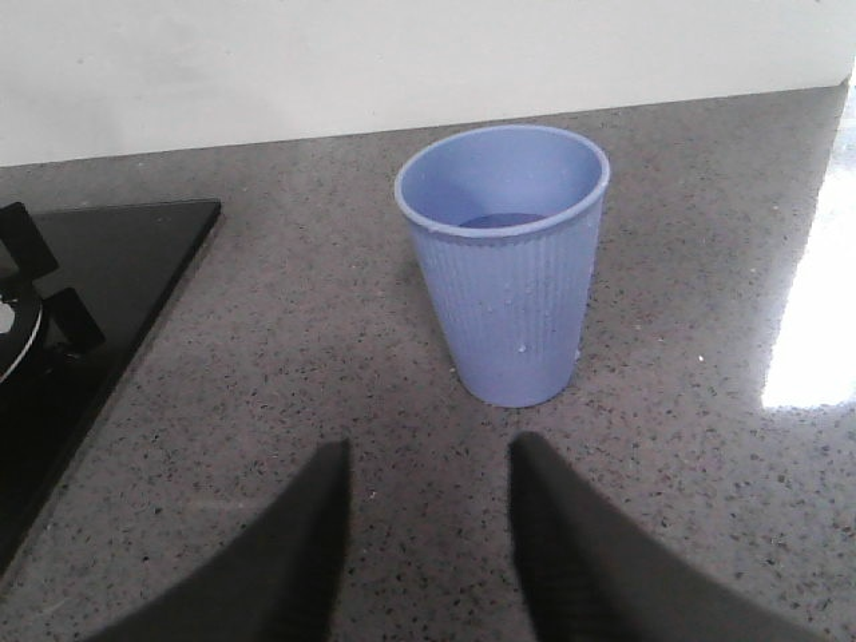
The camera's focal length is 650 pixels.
the cup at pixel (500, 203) offset left or right of the fingertips: right: 3.4 cm
the cup offset from fingertips along pointing direction: 20.2 cm
